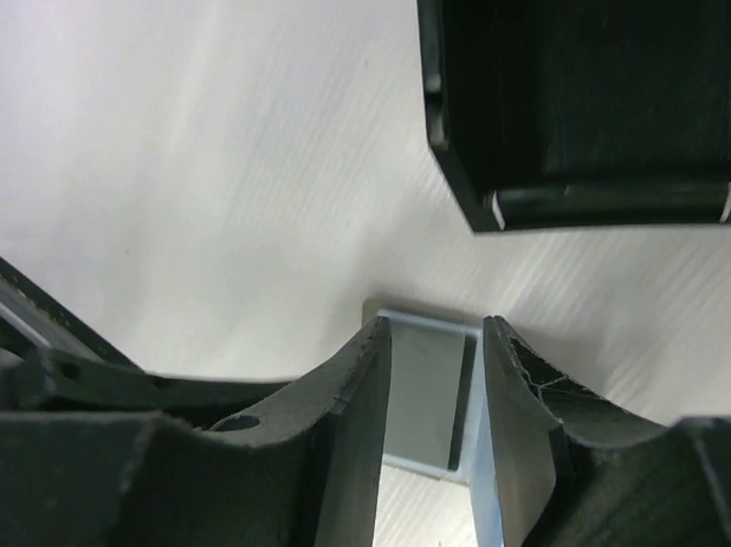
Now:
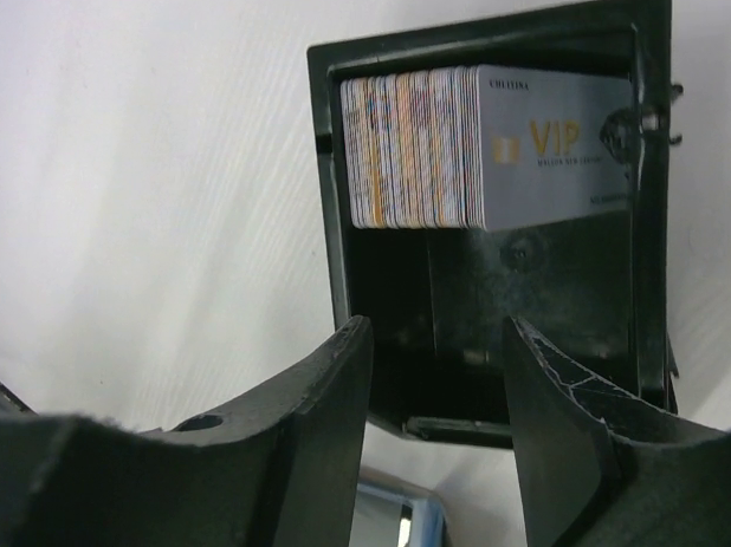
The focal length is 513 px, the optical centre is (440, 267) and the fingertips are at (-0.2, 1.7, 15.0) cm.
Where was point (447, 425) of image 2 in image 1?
[532, 202]
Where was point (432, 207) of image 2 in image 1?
out of view
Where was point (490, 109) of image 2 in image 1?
out of view
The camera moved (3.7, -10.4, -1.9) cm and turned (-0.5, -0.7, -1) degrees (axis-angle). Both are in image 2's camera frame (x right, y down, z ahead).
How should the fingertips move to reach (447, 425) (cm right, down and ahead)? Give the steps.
Same point in image 1: (532, 202)
Lens distortion: small
Without the rotation = (532, 202) rotated by (0.5, 0.7, 1) degrees = (540, 199)
Parallax in y = 199 − 425 = -226 px
Pixels from centre = 199 − 267 = -68 px
Depth = (focal length × move down − pixels from centre × move ahead) / parallax = (513 × (-10.4) − (-68) × (-1.9)) / (-226) = (-5335.2 − 129.2) / (-226) = -5464.4 / (-226) = 24.2 cm
Right of the camera = (x − centre x) × depth / focal length = (447 − 440) × 24.2 / 513 = 0.3 cm
Down from the camera = (y − centre y) × depth / focal length = (425 − 267) × 24.2 / 513 = 7.5 cm
From the fingertips = (right, down, depth) − fingertips = (0.3, 7.5, 24.2) − (-0.2, 1.7, 15.0) = (0.5, 5.8, 9.2) cm
If I closed now, would that point be between the fingertips? no
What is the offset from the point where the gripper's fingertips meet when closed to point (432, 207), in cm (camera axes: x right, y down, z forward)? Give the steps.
Same point in image 1: out of view, so can't triangulate
Depth ≈ 17.4 cm
Right of the camera = (x − centre x) × depth / focal length = (432 − 440) × 17.4 / 513 = -0.3 cm
Down from the camera = (y − centre y) × depth / focal length = (207 − 267) × 17.4 / 513 = -2.0 cm
From the fingertips = (right, down, depth) − fingertips = (-0.3, -2.0, 17.4) − (-0.2, 1.7, 15.0) = (-0.1, -3.7, 2.4) cm
If I closed now, would that point be between the fingertips? no
